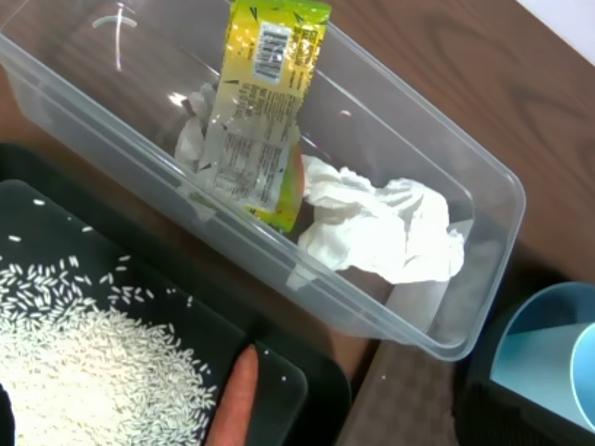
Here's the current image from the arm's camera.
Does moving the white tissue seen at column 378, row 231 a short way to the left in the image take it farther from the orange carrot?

no

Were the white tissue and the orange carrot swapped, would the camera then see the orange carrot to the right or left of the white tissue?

right

